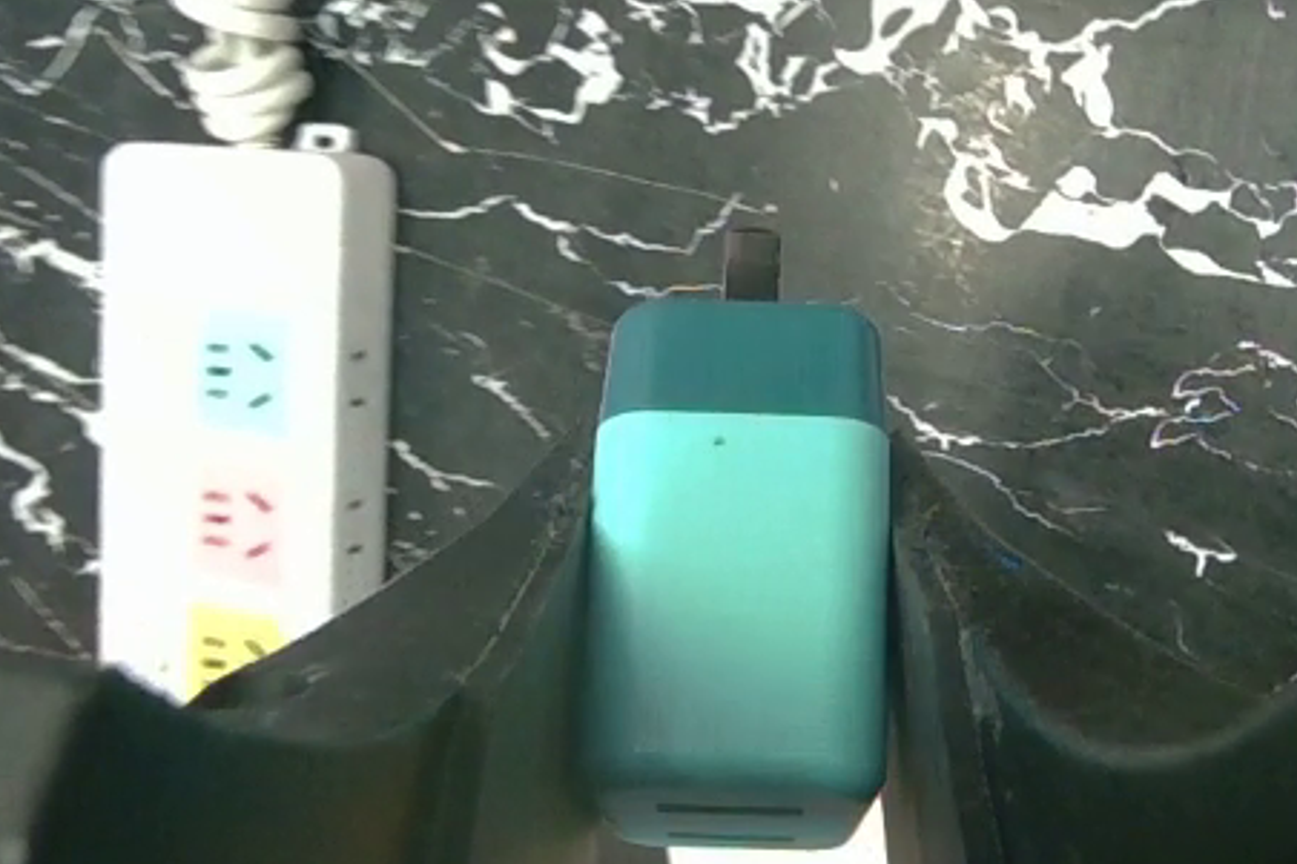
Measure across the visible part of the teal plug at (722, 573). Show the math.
True size ≈ 2.5 cm
Endpoints: (588, 571), (887, 576)
Size in the image = √((887 − 588)² + (576 − 571)²) = 299 px
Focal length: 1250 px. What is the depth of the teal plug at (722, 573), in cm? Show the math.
Depth = focal length × true size / size in the image = 1250 × 2.5 / 299 = 10.5 cm
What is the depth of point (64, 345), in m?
0.395
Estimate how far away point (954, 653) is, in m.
0.085
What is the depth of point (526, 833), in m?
0.095
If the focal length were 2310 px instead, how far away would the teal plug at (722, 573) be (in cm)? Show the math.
Depth = focal length × true size / size in the image = 2310 × 2.5 / 299 = 19.3 cm
